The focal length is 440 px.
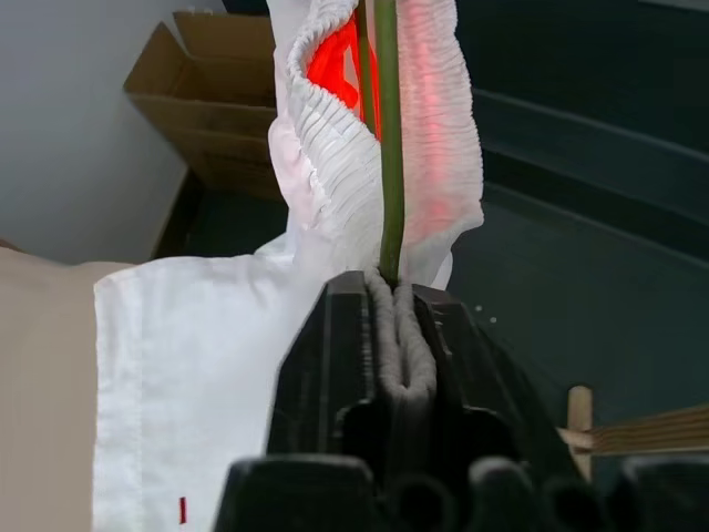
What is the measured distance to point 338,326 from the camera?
69 millimetres

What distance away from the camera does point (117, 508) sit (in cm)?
27.2

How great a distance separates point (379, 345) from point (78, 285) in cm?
36.9

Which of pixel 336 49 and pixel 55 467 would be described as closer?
pixel 336 49

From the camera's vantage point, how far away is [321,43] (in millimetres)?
134

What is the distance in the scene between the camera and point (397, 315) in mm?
78

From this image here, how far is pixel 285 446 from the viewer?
58mm

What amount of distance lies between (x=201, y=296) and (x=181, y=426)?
93mm

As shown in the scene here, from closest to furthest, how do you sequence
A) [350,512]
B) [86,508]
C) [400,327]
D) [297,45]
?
[350,512] < [400,327] < [297,45] < [86,508]

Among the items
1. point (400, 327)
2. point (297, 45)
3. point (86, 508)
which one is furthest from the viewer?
point (86, 508)

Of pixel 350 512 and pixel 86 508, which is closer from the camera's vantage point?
pixel 350 512

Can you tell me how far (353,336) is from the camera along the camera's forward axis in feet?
0.22

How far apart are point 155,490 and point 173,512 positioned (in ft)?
0.06

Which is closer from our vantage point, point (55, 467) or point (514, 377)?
point (514, 377)

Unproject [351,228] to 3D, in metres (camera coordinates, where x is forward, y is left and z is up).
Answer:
(0.115, -0.001, 0.010)

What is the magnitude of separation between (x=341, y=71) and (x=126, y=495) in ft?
0.93

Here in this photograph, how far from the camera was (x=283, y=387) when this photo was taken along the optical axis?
6.2 cm

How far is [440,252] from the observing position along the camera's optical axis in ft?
0.37

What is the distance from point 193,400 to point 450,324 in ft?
0.87

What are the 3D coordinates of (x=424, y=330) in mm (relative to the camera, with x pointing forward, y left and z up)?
(74, -13, -11)

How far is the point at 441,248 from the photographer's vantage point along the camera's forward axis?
0.368 feet

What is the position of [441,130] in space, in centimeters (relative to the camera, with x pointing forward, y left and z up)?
(12.0, -2.5, 3.7)

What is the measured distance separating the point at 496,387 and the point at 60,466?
0.34 meters
